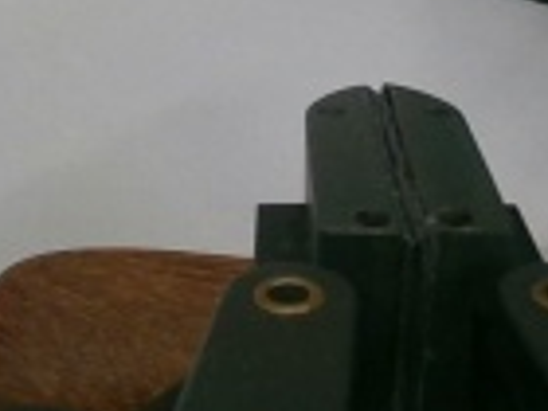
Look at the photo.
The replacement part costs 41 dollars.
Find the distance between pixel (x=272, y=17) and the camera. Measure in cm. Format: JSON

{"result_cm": 18.1}

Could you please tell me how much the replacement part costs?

41 dollars

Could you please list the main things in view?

Dark gripper jaws and a brown, wood-like object

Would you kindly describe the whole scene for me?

Dark greenish-black gripper parts fill the lower right of a slightly blurry photo, with a brass-coloured ring around a hole in one of them. A brown, wood-like object with a rounded corner is partly visible at the lower left. The background is plain and pale grey or white.

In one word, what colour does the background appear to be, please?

White

